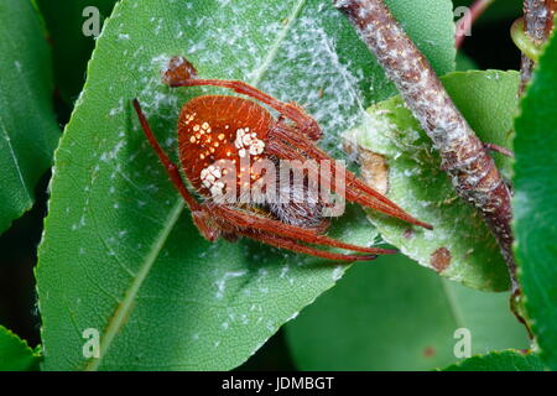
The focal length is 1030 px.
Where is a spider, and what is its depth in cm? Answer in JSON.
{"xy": [261, 142], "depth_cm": 10.3}
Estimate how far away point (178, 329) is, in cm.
10.3
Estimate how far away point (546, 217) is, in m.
0.081
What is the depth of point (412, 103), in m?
0.095
